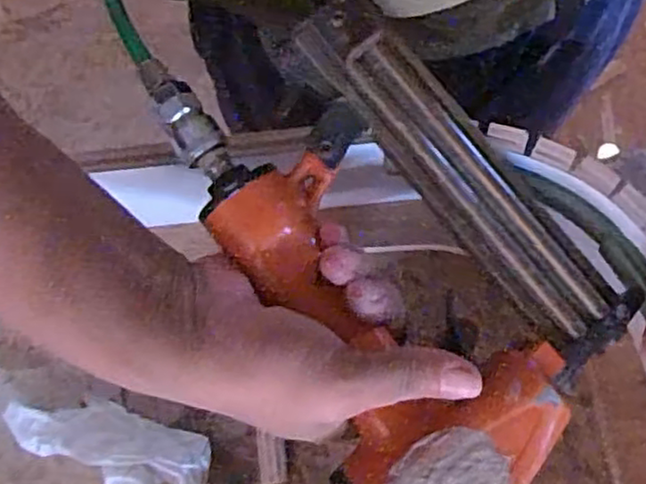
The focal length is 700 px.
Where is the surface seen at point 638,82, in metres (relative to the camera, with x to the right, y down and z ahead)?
(0.216, -0.110, 0.465)

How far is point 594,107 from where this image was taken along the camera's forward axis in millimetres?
475

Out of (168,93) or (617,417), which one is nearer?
(168,93)

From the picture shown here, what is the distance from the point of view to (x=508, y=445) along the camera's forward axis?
0.989ft

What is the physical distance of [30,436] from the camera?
15.76 inches

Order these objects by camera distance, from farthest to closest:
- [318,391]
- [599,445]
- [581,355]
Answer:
[599,445] → [581,355] → [318,391]

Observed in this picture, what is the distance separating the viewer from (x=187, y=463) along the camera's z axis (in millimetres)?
378

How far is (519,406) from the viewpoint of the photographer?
303mm

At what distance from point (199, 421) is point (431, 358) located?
0.17 metres

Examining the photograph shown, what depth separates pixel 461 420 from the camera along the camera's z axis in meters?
0.30

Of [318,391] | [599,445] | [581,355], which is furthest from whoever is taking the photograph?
[599,445]

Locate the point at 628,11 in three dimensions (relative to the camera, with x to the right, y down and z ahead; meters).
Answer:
(0.205, -0.155, 0.455)

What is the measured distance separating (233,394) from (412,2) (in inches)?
7.75

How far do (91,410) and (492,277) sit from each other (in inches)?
9.52

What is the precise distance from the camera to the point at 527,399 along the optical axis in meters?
0.30

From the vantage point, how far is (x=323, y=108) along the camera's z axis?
0.34 meters

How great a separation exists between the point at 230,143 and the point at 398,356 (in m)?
0.12

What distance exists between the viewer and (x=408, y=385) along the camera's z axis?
0.29 meters

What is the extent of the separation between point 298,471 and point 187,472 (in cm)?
6.5

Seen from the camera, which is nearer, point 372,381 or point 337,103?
point 372,381

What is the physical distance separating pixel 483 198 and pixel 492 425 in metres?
0.11

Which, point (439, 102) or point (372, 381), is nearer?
point (372, 381)

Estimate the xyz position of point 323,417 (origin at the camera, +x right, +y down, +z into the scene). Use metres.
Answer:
(0.000, 0.073, 0.289)
